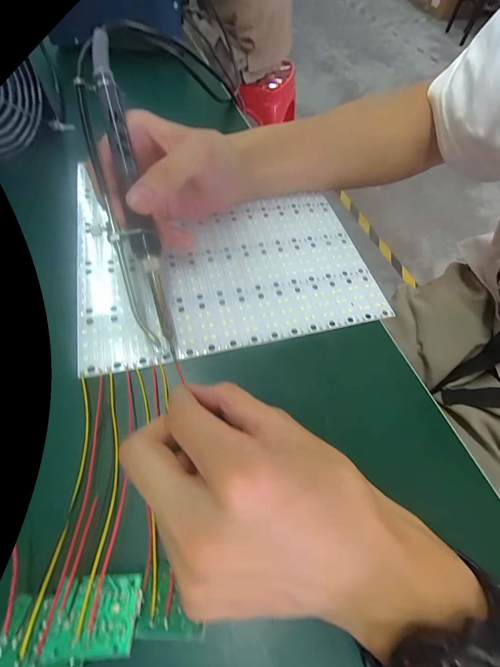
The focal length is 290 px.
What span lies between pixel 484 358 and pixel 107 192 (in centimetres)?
41.0

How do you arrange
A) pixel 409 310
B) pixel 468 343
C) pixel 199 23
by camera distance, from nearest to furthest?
pixel 468 343
pixel 409 310
pixel 199 23

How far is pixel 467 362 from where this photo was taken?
0.345 metres

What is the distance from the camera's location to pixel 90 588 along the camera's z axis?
13.5cm

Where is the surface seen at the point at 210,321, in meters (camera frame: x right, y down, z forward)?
(-0.030, -0.009, 0.221)

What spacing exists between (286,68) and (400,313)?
1169mm

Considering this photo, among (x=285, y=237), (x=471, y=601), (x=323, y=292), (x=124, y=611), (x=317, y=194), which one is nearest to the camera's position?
(x=471, y=601)

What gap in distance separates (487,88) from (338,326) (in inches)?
9.18

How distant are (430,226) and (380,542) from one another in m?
1.500

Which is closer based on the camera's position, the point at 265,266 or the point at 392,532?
the point at 392,532

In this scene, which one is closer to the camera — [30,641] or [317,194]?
[30,641]

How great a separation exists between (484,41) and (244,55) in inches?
36.80

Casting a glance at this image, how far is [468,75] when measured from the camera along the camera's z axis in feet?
0.852

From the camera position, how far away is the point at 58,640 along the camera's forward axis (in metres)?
0.124

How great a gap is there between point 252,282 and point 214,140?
0.111m

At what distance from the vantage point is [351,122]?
0.934ft

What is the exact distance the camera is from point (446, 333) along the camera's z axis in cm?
36.0

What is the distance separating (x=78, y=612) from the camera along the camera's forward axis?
5.09 inches

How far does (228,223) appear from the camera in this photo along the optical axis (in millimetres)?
276

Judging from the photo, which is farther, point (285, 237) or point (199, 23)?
point (199, 23)

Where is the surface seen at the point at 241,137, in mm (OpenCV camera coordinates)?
(-7, -165, 246)

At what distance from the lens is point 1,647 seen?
120 mm

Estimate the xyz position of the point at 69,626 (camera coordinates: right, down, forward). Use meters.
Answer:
(-0.077, 0.126, 0.126)
